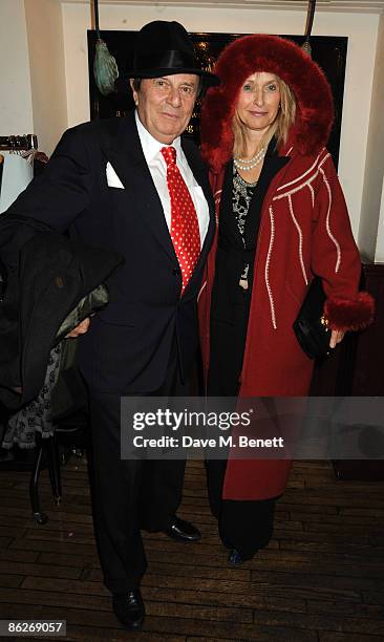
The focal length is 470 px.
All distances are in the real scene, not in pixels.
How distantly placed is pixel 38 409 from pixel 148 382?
0.70 m

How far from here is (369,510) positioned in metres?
2.42

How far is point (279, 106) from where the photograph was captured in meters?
1.68

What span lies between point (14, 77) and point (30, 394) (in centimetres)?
175

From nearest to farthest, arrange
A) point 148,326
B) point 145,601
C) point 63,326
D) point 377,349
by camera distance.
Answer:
point 63,326 < point 148,326 < point 145,601 < point 377,349

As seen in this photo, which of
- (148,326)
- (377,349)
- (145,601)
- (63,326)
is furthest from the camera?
(377,349)

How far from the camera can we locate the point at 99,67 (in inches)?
90.5

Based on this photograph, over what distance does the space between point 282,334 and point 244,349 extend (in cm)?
16

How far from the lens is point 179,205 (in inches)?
61.2

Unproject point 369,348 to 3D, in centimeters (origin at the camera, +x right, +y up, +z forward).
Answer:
(95, -15, 252)

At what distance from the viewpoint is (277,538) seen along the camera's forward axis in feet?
7.27

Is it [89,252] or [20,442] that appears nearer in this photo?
[89,252]

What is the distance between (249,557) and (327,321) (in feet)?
3.64

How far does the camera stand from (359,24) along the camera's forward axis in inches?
105

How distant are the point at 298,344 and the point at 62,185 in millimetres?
1032

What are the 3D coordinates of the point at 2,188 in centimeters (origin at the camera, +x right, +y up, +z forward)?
(-84, 59, 208)

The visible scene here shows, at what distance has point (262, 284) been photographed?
67.1 inches

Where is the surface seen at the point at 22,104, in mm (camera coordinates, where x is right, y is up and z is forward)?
(-834, 1067, 2312)

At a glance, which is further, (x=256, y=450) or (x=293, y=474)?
(x=293, y=474)

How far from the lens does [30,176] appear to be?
212cm

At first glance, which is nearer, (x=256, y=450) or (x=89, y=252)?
(x=89, y=252)

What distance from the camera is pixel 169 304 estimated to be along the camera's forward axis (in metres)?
1.60

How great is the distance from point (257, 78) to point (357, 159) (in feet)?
4.82
